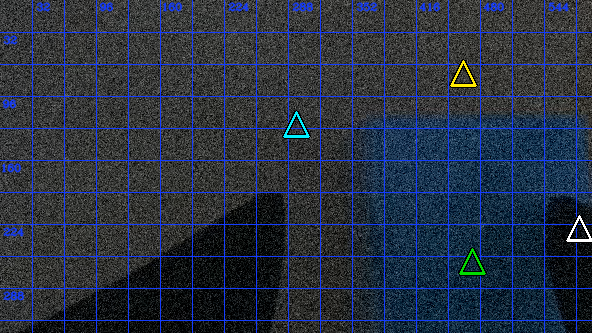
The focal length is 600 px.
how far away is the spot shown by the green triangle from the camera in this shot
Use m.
0.102
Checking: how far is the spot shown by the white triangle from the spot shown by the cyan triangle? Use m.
0.057
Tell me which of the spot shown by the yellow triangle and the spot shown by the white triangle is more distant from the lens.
spot shown by the yellow triangle
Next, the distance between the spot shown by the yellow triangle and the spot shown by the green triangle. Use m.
0.043
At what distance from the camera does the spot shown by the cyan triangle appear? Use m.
0.121
